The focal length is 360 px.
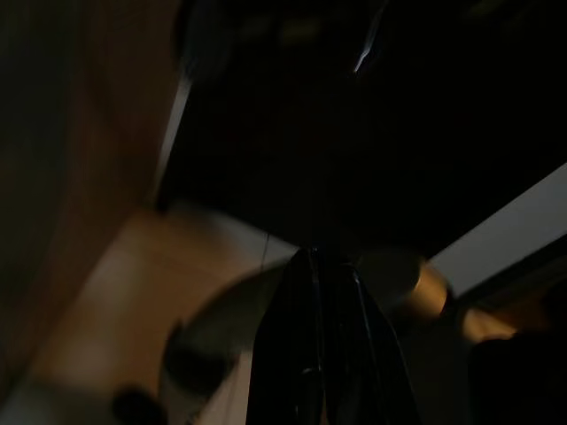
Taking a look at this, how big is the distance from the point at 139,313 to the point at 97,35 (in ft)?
2.199

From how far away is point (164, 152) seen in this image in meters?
0.897

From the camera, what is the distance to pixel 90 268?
0.816 metres

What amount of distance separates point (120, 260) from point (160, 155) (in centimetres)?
28.4

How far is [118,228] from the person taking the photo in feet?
2.864

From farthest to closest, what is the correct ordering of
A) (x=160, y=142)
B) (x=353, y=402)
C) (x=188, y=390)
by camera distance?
(x=160, y=142) → (x=188, y=390) → (x=353, y=402)

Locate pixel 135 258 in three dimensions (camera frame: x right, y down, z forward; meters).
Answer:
(-0.385, 0.121, 0.920)

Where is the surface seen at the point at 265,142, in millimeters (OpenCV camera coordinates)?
(-51, -174, 912)

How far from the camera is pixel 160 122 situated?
77.2 centimetres

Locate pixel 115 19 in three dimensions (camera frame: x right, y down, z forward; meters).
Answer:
(-0.180, -0.203, 0.377)

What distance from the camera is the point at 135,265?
0.911m

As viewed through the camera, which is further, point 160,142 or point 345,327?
point 160,142

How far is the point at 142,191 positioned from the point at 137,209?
8.1 cm

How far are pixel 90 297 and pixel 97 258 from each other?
0.309ft

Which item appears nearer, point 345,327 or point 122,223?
point 345,327

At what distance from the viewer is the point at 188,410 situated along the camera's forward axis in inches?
19.46

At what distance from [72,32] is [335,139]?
64.6 centimetres

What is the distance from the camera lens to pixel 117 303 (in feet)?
2.780

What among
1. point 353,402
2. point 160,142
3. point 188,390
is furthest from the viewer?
point 160,142

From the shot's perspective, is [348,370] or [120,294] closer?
[348,370]

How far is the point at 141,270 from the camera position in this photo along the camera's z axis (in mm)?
908

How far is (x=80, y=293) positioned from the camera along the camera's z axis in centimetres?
82.3

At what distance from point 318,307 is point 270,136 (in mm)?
842
